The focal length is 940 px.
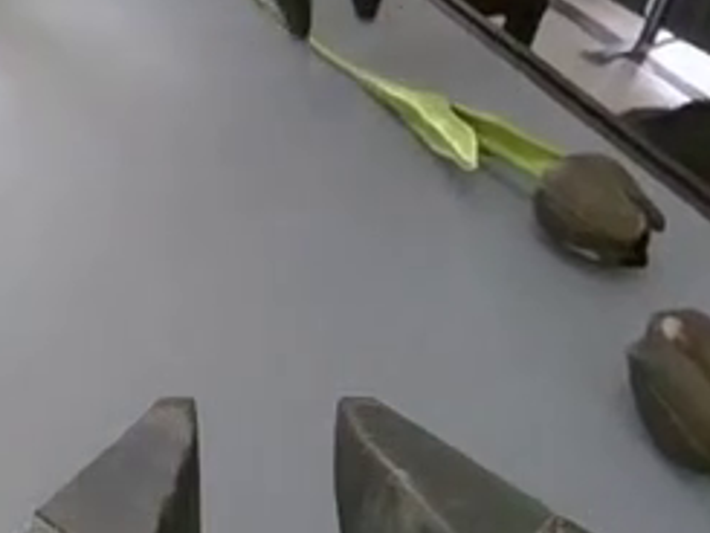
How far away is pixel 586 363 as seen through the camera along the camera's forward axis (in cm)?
32.0

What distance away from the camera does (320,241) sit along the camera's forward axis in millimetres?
344

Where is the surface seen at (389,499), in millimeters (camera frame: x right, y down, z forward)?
(3, 21, 84)

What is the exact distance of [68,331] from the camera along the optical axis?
0.942 feet

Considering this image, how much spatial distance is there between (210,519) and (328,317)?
3.56 inches

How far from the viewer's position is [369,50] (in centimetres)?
46.6

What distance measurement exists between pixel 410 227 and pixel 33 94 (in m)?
0.17

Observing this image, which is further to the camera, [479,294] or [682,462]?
[479,294]

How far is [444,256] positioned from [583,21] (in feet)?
8.29

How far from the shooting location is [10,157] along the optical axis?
35.0 cm

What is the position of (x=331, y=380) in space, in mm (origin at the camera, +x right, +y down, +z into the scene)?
(-8, 35, 293)

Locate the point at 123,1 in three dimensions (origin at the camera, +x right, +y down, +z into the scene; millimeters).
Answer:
(-119, -135, 467)

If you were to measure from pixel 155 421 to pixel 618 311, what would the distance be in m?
0.27

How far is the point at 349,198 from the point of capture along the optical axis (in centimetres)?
36.8

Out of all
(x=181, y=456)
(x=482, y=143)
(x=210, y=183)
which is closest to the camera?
(x=181, y=456)

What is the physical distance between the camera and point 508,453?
284mm

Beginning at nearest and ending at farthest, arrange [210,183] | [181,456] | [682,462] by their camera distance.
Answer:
[181,456], [682,462], [210,183]

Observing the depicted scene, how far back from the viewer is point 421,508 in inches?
3.07

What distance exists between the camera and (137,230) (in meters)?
0.33

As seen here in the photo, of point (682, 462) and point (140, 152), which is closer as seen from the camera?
point (682, 462)

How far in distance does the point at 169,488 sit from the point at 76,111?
1.093 ft

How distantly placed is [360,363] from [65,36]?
9.26 inches
